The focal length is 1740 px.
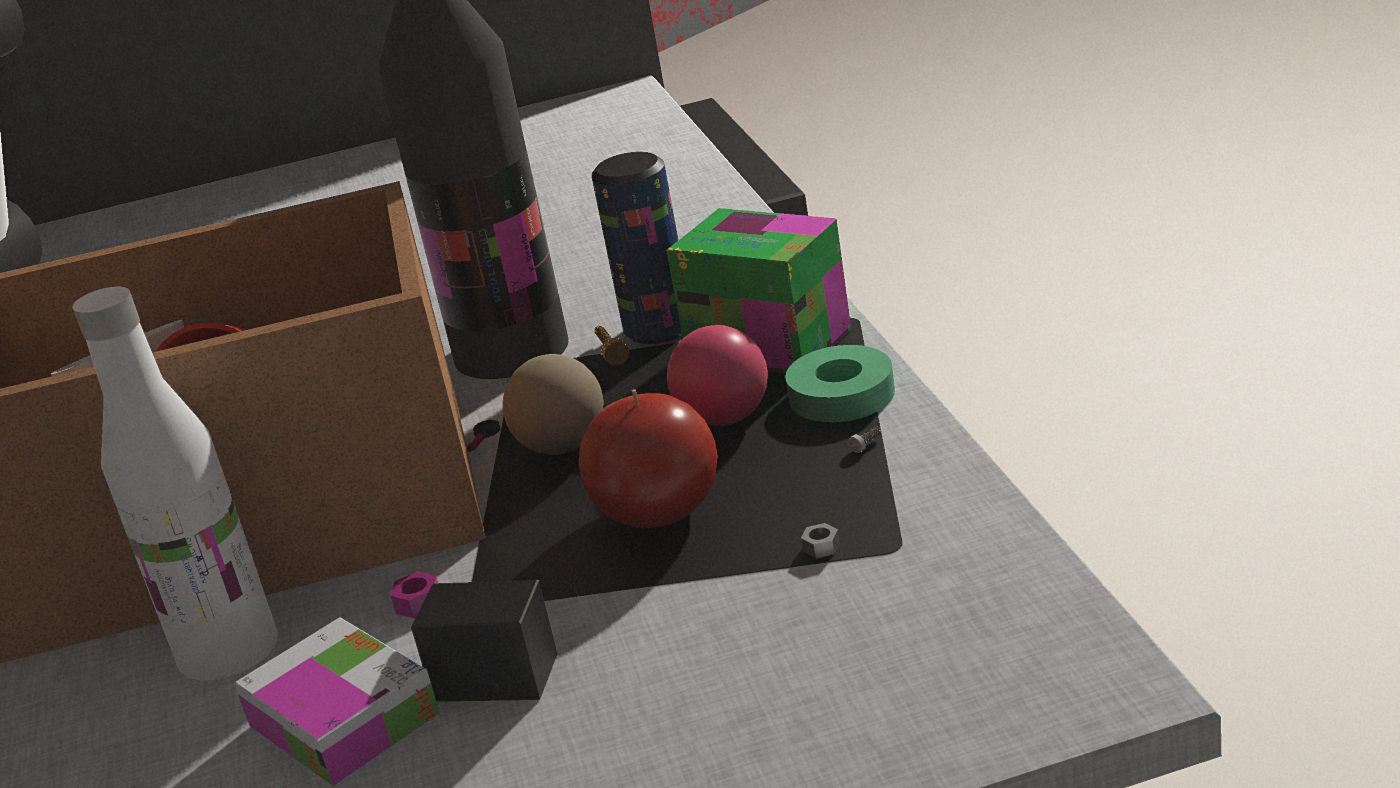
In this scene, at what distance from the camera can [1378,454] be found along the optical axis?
8.036 ft

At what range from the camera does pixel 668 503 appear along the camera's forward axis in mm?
1030

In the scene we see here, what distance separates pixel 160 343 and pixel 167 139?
70.1 cm

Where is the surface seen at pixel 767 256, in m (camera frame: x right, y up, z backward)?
(0.046, 0.093, -1.174)

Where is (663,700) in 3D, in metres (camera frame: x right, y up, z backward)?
(-0.019, -0.162, -0.920)

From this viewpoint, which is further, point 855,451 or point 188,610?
point 855,451

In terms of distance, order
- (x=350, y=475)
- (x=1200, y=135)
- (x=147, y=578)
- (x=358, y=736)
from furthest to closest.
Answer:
(x=1200, y=135), (x=350, y=475), (x=147, y=578), (x=358, y=736)

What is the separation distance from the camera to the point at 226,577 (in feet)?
3.217

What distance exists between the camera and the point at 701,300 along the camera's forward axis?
1.218m

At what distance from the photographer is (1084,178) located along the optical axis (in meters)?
3.448

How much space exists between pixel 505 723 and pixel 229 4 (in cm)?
101.6

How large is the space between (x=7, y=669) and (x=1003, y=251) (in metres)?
2.419

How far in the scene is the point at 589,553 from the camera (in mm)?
1053

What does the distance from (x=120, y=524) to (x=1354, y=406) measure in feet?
6.626

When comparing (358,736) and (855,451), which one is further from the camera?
(855,451)

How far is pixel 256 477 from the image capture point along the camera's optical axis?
3.394 feet

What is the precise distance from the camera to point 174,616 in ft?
3.226
